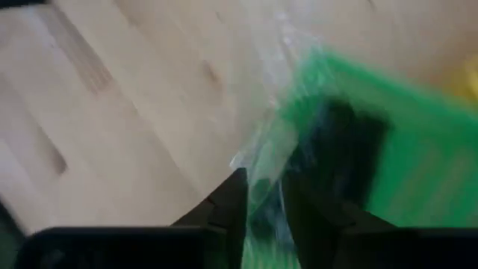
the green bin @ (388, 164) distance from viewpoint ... 7 inches
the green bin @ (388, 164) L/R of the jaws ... Right
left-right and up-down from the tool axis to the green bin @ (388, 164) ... 4 inches to the right, then 1 inch down
